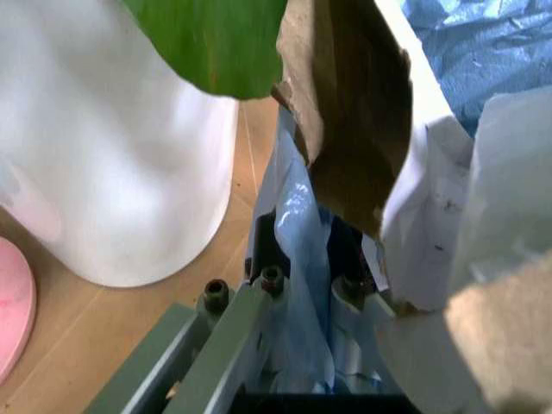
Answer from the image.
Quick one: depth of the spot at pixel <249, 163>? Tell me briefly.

That's 590 millimetres.

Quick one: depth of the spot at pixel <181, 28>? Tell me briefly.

That's 111 millimetres.

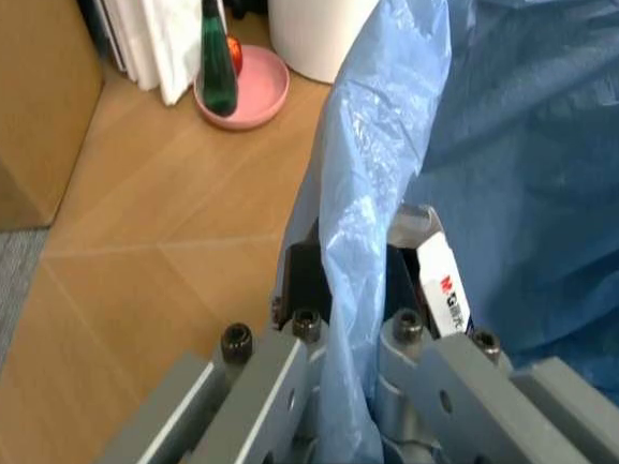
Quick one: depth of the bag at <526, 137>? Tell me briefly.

That's 183 millimetres.

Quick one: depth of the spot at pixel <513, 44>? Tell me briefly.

That's 153 millimetres.

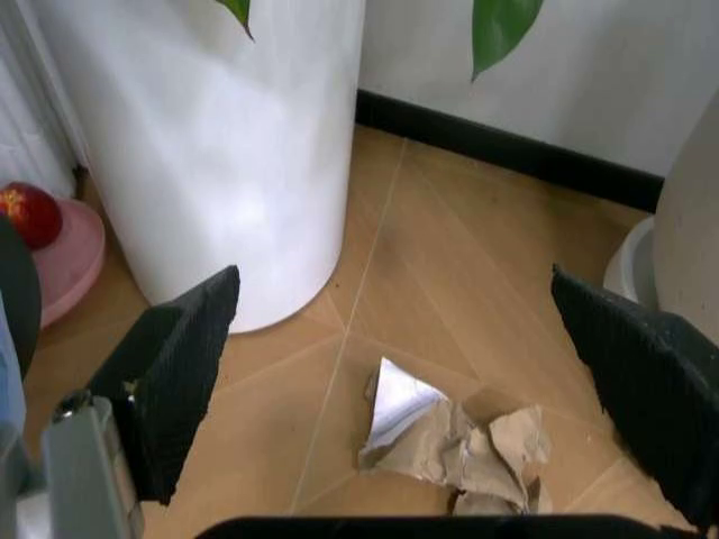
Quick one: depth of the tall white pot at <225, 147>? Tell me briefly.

That's 341 millimetres.

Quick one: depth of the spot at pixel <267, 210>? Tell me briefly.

That's 401 millimetres.

